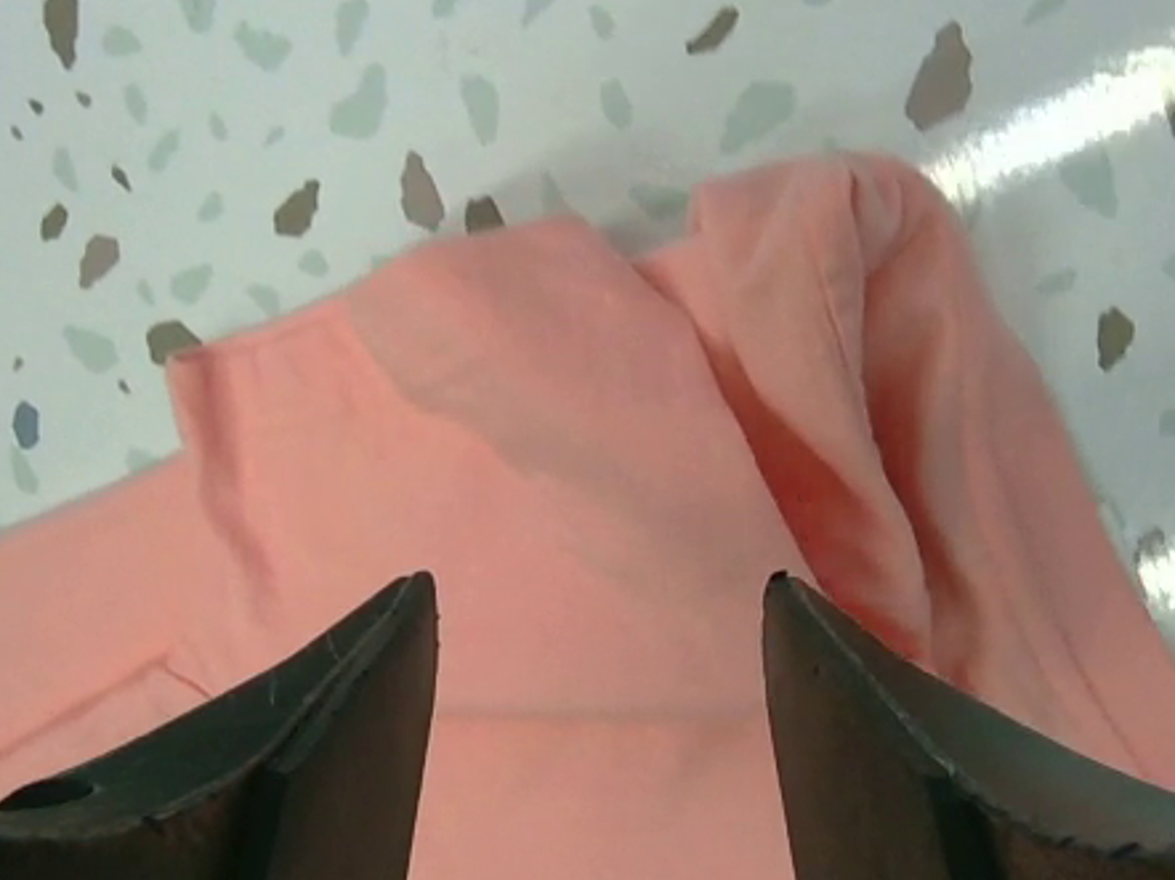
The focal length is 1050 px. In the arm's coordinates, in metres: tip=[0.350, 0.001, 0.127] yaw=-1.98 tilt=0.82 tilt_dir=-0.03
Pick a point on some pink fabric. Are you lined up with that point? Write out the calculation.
Pink fabric: pixel (599, 440)
Spot straight below the gripper: (735, 518)
Error right in the picture ≈ -0.033 m
Error up in the picture ≈ 0.015 m
Picture right, in the arm's axes = (cos(yaw), sin(yaw)) = (cos(-1.98), sin(-1.98)) = (-0.398, -0.917)
Picture up, in the arm's axes = (-sin(yaw), cos(yaw)) = (0.917, -0.398)
Move = error right × picture right + error up × picture up = -0.033 × (-0.398, -0.917) + 0.015 × (0.917, -0.398) = (0.027, 0.024) m
Goal = tip + move = (0.350, 0.001) + (0.027, 0.024) = (0.377, 0.025) m
Distance to move = √(0.027² + 0.024²) = 0.036 m
Lined up (within 0.02 m)? 0.036 ≥ 0.02, so no
